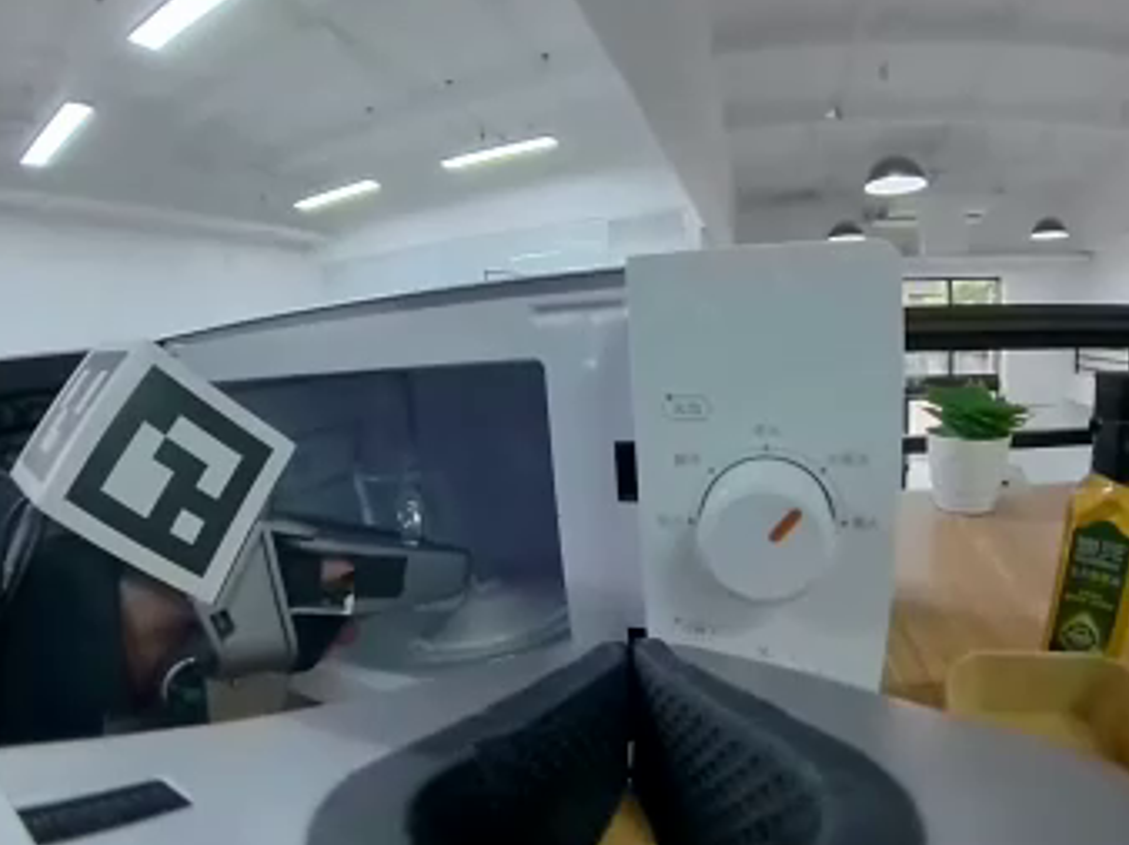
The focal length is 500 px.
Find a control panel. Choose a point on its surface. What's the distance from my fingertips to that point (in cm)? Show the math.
Where the fingertips would meet: at (596, 626), depth: about 10.7 cm
Control panel: at (759, 482), depth: about 13.8 cm
Ahead = object depth - fingertip depth = 13.8 - 10.7 = 3.1 cm
Right of the fingertips: about 4.4 cm
Down from the fingertips: about -2.7 cm
Straight-line distance = sqrt(ahead^2 + right^2 + down^2) = sqrt(3.1^2 + 4.4^2 + (-2.7)^2) = 6.0 cm
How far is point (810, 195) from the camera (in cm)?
705.5
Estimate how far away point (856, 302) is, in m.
0.133
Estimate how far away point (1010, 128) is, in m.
4.872
